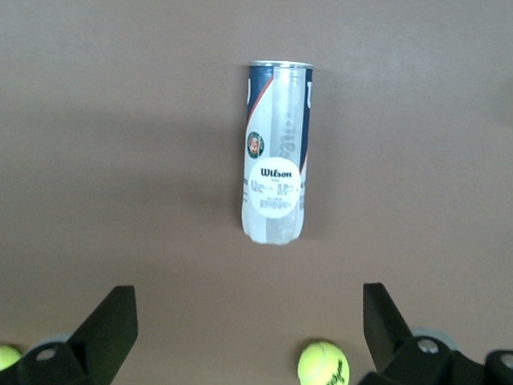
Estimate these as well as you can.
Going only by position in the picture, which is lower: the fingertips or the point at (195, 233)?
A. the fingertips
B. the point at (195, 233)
A. the fingertips
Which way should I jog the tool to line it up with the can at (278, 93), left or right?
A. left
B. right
B. right
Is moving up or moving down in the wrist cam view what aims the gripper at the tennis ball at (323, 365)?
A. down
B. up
A. down
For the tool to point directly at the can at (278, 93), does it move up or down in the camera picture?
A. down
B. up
B. up
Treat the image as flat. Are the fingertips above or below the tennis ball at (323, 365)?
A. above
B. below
A. above
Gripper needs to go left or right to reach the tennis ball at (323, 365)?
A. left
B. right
B. right
